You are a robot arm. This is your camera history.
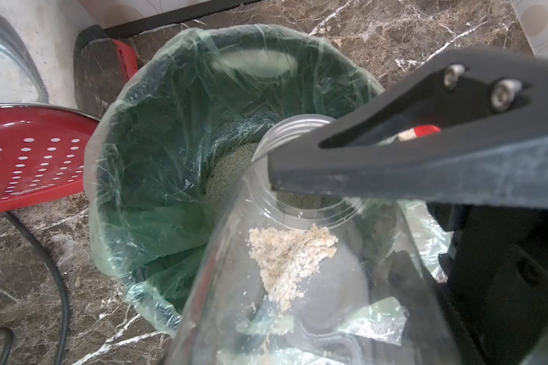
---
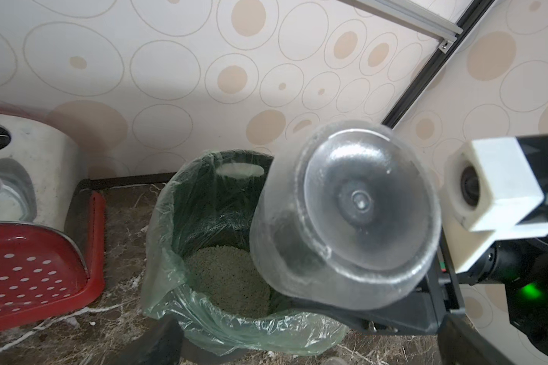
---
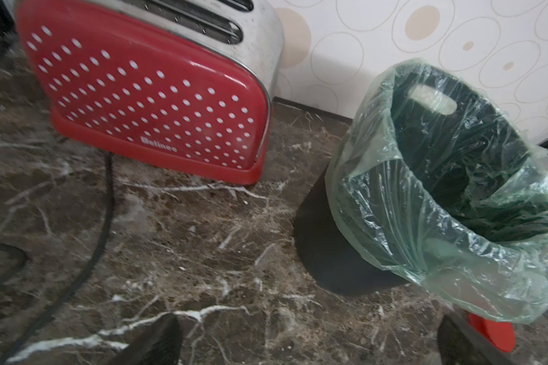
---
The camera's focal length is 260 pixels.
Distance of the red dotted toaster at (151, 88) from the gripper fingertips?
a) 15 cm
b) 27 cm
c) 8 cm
b) 27 cm
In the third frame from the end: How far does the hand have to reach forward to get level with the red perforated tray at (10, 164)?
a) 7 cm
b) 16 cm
b) 16 cm
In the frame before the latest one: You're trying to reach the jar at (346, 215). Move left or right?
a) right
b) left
a) right
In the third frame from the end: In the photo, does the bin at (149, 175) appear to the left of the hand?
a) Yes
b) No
a) Yes
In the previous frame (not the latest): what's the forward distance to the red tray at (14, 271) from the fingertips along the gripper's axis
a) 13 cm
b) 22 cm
a) 13 cm
